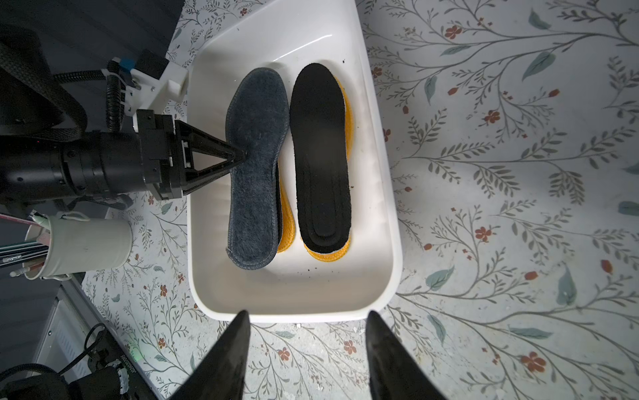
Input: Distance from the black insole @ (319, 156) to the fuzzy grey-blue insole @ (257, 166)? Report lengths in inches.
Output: 3.4 inches
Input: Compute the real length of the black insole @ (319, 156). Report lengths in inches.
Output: 9.1 inches
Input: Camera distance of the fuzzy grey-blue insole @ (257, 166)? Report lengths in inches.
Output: 11.8 inches
